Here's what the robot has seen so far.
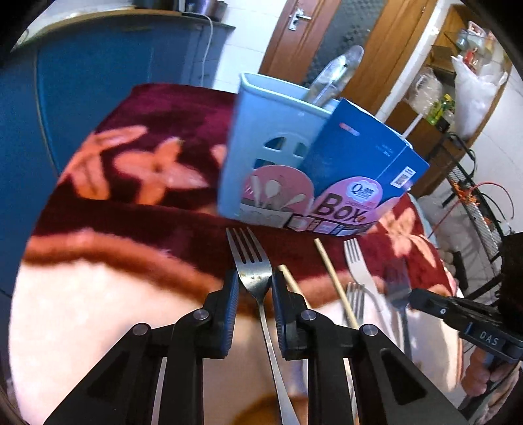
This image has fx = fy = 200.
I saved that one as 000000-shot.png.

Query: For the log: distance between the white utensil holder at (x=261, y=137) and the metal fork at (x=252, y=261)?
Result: 8 cm
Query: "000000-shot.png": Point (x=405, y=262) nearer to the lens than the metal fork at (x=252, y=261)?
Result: no
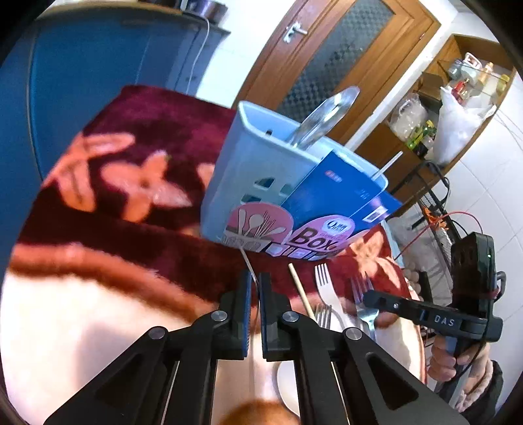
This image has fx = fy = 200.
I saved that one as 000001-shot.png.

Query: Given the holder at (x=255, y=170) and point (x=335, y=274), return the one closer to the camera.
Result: the holder at (x=255, y=170)
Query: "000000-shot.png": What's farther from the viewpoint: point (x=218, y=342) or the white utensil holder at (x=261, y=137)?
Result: the white utensil holder at (x=261, y=137)
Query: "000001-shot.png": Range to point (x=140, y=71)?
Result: 51 cm
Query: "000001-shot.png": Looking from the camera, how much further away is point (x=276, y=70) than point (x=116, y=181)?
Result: 86 cm
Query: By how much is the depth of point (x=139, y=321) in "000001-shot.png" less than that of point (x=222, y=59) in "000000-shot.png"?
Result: 93 cm
